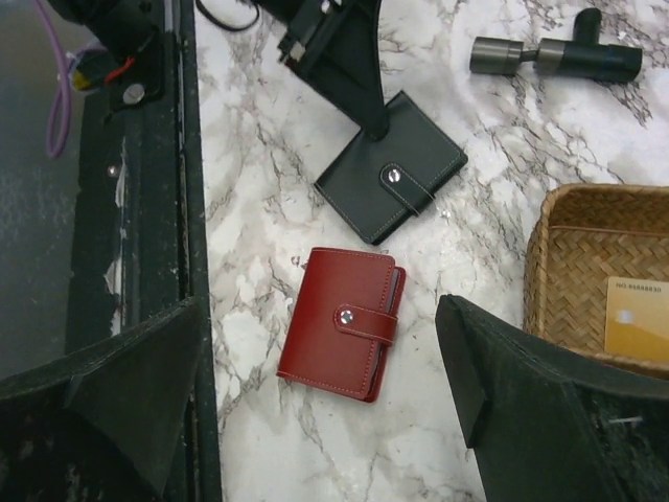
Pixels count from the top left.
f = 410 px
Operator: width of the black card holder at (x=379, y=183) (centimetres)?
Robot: 10.4
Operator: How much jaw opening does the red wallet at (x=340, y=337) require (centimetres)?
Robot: 7.9
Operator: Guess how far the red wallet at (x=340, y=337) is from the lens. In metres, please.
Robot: 0.295
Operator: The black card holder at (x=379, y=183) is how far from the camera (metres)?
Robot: 0.329
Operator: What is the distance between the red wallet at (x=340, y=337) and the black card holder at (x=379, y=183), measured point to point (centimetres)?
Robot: 12.5
